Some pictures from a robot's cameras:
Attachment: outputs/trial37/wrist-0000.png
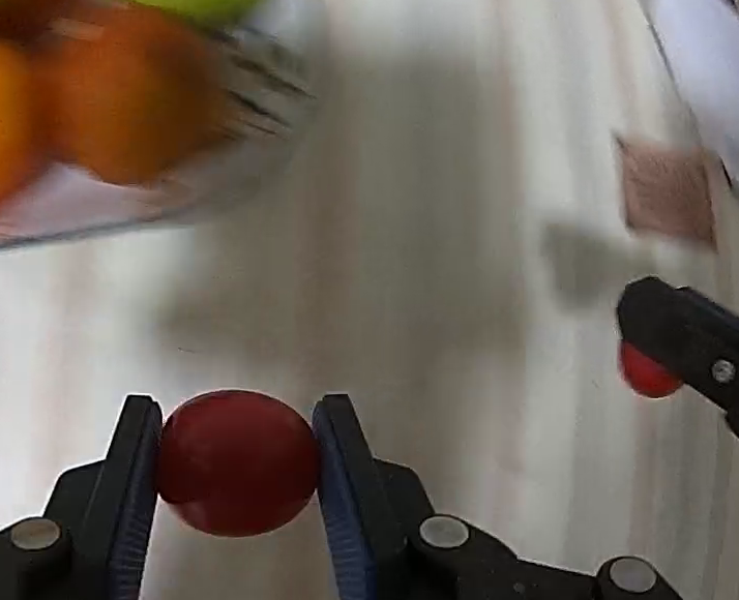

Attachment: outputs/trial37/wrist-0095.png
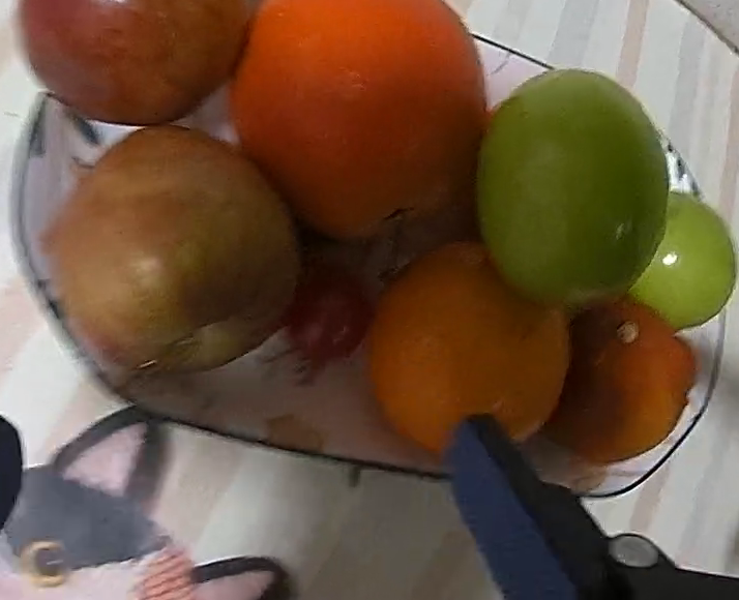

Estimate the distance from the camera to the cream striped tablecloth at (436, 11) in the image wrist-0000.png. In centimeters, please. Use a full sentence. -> The distance from the camera to the cream striped tablecloth at (436, 11) in the image wrist-0000.png is 26.8cm.
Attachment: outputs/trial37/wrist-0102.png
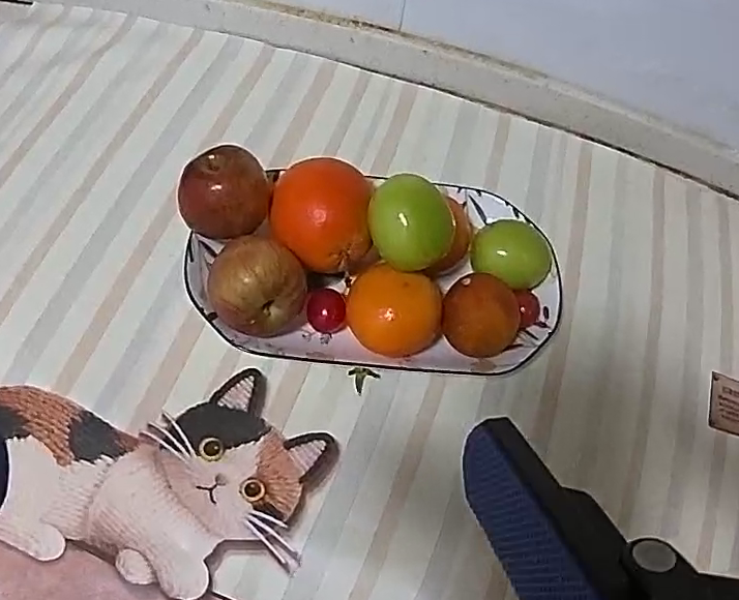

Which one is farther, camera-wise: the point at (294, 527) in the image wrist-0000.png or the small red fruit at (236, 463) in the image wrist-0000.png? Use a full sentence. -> Of the point at (294, 527) in the image wrist-0000.png and the small red fruit at (236, 463) in the image wrist-0000.png, the one with the larger depth is the point at (294, 527) in the image wrist-0000.png.
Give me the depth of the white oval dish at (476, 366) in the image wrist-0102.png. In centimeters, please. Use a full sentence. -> The image puts the white oval dish at (476, 366) in the image wrist-0102.png at a depth of 42.6cm.
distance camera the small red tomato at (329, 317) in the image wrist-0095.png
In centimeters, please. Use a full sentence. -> Looking through the camera, the small red tomato at (329, 317) in the image wrist-0095.png is about 19.2cm away.
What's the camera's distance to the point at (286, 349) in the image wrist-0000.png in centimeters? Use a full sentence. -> Measured from the camera, the point at (286, 349) in the image wrist-0000.png is 22.1cm away.
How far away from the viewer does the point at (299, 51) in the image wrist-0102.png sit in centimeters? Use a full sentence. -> Seen from the camera, the point at (299, 51) in the image wrist-0102.png lies at a depth of 58.7cm.
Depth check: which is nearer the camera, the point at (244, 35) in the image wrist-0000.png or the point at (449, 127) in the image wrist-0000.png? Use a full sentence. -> For the point at (244, 35) in the image wrist-0000.png versus the point at (449, 127) in the image wrist-0000.png, closer to the camera is the point at (244, 35) in the image wrist-0000.png.
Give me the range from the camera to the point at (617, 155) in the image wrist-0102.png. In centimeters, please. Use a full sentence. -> The depth of the point at (617, 155) in the image wrist-0102.png is 57.4cm.
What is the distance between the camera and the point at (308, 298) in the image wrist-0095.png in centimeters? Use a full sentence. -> The point at (308, 298) in the image wrist-0095.png is at a depth of 19.1cm.
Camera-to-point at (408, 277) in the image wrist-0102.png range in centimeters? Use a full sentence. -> The point at (408, 277) in the image wrist-0102.png lies at roughly 41.1cm from the camera.
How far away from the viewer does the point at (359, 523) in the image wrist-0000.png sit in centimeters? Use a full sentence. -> In camera coordinates, the point at (359, 523) in the image wrist-0000.png has a depth of 8.0cm.
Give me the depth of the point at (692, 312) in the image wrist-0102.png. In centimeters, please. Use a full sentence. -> From where the picture was taken, the point at (692, 312) in the image wrist-0102.png is about 50.1cm away.
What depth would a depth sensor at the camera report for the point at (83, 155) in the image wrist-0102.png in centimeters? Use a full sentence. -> Looking through the camera, the point at (83, 155) in the image wrist-0102.png is about 49.7cm away.
